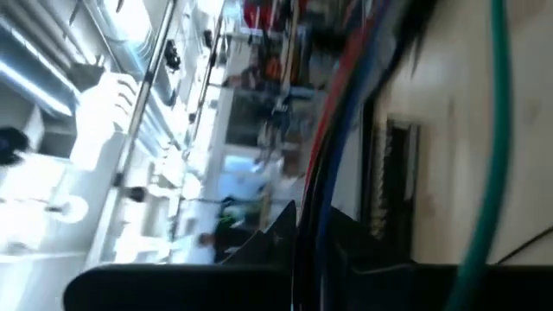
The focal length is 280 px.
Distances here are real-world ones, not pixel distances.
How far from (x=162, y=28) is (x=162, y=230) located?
2.673 meters

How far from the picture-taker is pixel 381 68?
53.3 centimetres

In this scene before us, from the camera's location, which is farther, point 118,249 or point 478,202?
point 118,249

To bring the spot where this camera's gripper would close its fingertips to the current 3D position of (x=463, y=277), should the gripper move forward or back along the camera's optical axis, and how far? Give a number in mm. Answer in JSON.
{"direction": "back", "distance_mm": 75}

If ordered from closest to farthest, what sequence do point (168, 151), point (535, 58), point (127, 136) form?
point (535, 58) → point (127, 136) → point (168, 151)

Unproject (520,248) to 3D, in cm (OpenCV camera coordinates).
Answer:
(20.1, 7.5, 22.9)

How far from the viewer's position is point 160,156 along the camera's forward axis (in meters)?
3.802

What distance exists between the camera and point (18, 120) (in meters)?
2.321

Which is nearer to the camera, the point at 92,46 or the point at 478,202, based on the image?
the point at 478,202

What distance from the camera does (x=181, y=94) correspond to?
154.67 inches

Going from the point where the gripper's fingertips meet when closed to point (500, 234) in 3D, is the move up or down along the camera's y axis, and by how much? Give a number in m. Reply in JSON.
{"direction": "down", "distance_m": 0.050}

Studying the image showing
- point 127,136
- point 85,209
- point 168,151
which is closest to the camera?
point 85,209

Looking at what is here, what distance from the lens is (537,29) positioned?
0.244 metres

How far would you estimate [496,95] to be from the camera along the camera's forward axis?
0.276 metres

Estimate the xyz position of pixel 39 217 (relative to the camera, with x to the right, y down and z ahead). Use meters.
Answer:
(-2.224, 0.550, 2.574)

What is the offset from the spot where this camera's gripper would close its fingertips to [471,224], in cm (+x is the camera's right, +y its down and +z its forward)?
(18.7, 4.9, 17.4)

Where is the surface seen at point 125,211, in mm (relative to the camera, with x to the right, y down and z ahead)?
(-1871, 651, 3407)

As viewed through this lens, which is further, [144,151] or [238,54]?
[238,54]

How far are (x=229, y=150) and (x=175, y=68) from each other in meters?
1.367

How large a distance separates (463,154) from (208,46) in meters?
4.312

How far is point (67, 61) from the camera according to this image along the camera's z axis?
274.1 centimetres

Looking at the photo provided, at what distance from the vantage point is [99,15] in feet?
9.774

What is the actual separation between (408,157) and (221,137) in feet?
12.174

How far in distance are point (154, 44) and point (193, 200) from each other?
2121 mm

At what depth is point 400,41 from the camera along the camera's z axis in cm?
46.6

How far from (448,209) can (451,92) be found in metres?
0.144

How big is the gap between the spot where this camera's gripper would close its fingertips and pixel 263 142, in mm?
3769
